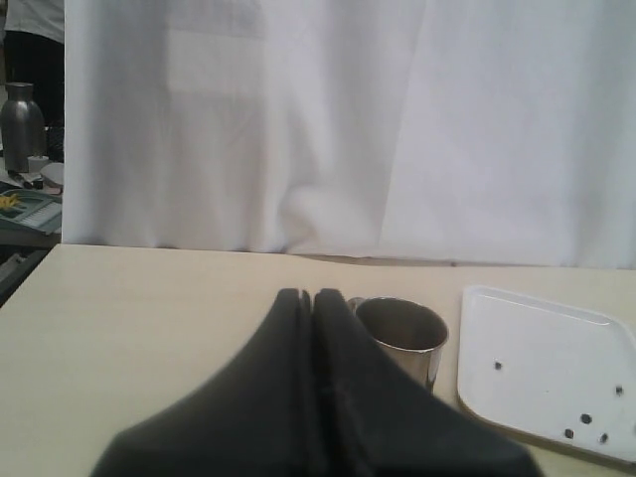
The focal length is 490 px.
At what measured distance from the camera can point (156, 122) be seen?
622 mm

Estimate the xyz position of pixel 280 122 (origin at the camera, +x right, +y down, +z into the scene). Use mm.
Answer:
(-45, -121, 634)

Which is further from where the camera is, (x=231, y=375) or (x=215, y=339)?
(x=215, y=339)

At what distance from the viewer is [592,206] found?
73.9cm

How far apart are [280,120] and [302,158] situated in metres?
0.058

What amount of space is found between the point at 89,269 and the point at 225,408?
0.615m

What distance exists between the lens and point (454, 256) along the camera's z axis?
732mm

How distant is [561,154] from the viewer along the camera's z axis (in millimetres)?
705

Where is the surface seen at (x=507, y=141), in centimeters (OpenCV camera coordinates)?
(26.7, -10.4, 68.6)

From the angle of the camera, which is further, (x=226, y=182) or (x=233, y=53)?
(x=226, y=182)

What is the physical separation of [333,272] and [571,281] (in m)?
0.355

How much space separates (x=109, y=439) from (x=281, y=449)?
0.386 metres

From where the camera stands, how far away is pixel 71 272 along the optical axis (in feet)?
1.990

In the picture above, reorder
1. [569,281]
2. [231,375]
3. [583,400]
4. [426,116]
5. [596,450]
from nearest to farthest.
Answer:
[231,375], [596,450], [583,400], [426,116], [569,281]

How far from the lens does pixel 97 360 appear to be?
0.461m

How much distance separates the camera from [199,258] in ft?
2.202

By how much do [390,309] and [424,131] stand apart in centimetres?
29.6

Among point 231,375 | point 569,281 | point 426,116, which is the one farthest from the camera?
point 569,281

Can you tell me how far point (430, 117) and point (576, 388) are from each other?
0.361 metres

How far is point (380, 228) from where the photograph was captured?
0.697m

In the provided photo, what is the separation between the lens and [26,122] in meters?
0.945

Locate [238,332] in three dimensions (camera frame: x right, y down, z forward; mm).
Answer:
(-83, 124, 521)
